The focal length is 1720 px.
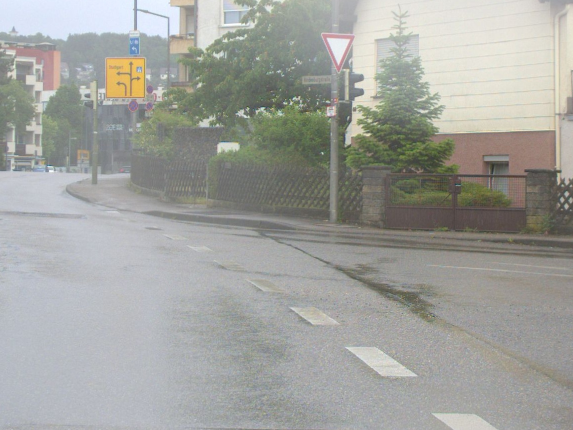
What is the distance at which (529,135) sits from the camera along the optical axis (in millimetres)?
34039

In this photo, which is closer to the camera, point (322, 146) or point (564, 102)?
point (564, 102)

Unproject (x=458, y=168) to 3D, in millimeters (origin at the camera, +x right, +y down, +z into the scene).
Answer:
(3229, -869, 32295)

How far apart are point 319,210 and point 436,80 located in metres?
3.33

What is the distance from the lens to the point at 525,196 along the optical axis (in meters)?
32.4

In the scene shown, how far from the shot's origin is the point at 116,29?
62251mm

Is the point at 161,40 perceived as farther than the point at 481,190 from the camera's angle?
Yes

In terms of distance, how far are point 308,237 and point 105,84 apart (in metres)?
24.5

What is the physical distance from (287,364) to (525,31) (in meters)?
23.2

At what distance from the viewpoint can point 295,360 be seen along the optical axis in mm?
12141

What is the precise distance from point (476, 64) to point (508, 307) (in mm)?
19990

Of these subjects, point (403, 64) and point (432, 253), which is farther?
point (403, 64)

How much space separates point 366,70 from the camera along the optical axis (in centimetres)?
3912

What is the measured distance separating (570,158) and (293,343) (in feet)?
68.3

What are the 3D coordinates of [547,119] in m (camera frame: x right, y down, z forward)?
(5.09, -1.85, 33.59)

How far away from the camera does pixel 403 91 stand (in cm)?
3241

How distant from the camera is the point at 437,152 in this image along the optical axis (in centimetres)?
3209

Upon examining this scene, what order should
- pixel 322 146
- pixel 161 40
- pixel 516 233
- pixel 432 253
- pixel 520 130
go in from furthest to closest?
pixel 161 40 > pixel 322 146 > pixel 520 130 > pixel 516 233 > pixel 432 253

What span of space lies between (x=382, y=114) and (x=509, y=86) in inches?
128

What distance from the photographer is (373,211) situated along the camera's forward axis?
31941mm

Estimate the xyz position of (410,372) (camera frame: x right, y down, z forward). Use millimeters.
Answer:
(843, 1058, 11690)

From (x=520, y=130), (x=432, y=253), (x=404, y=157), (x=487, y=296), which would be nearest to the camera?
(x=487, y=296)

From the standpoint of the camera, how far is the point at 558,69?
1311 inches
